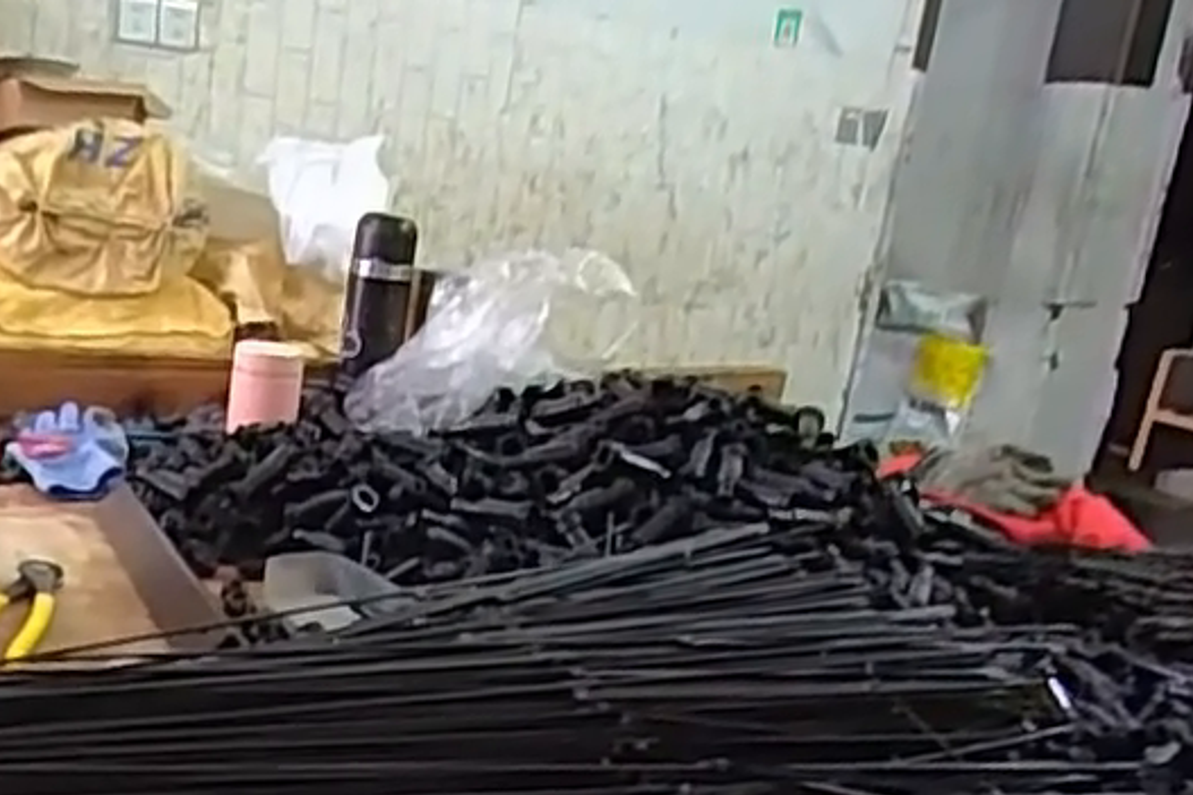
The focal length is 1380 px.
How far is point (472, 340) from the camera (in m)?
1.28
